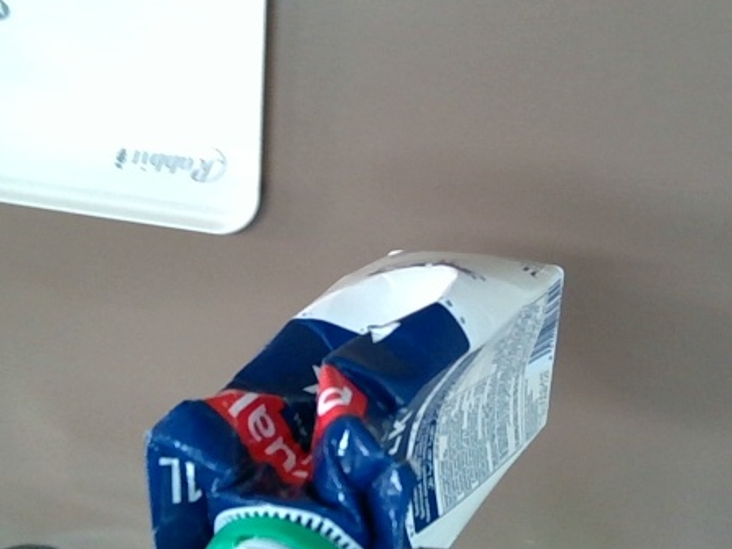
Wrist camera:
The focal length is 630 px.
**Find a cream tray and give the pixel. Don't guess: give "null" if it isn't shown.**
(44, 82)

